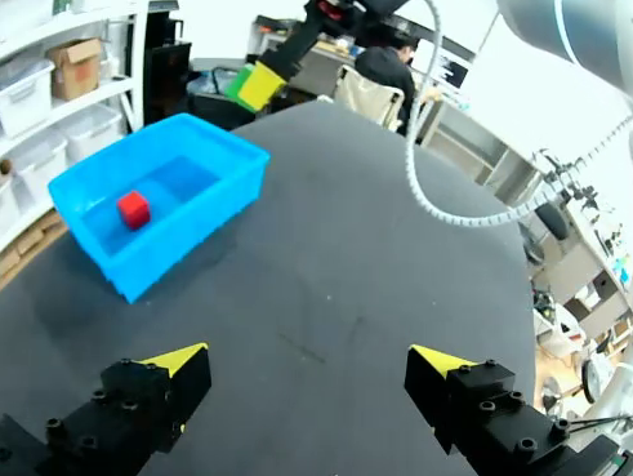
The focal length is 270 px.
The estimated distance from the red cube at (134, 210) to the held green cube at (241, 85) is 19.2 cm.
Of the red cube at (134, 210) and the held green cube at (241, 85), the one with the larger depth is the red cube.
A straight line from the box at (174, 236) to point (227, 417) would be 16.9 cm long.
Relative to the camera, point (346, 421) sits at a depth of 20.4 cm.
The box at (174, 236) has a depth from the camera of 23.3 cm.
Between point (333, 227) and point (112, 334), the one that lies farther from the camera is point (333, 227).
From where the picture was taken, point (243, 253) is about 29.6 cm away.
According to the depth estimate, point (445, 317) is 32.1 cm from the camera.
